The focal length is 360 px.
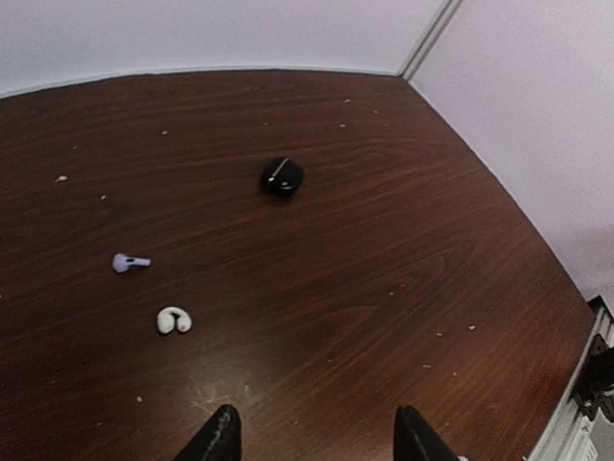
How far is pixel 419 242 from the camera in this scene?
18.47 inches

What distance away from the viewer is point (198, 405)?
0.841ft

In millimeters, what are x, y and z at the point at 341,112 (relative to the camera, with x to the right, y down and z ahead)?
(58, -198, 590)

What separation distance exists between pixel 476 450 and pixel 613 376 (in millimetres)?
319

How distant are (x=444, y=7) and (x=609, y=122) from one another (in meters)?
0.45

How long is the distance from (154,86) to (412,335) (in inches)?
18.41

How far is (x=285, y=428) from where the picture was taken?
0.886 feet

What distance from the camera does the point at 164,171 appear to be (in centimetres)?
37.9

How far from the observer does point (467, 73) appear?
0.73 meters

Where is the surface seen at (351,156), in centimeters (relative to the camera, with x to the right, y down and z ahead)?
(6.5, -10.9, 52.4)

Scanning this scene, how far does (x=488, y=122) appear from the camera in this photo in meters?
0.73

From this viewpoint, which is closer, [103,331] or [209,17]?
[103,331]

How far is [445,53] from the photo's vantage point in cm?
76.4

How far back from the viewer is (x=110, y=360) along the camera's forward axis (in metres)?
0.25

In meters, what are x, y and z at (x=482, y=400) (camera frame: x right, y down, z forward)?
(0.203, 0.196, 0.356)

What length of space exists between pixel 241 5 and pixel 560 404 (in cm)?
76.4

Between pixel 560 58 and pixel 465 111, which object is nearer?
pixel 560 58

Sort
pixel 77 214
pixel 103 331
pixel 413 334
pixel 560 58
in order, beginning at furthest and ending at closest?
1. pixel 560 58
2. pixel 413 334
3. pixel 77 214
4. pixel 103 331

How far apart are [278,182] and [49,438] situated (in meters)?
0.34

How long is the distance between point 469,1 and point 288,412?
2.881ft

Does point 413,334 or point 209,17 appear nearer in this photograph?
point 413,334

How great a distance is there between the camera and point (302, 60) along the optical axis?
64.9 cm

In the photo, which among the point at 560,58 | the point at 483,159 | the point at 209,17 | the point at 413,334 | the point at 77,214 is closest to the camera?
the point at 77,214
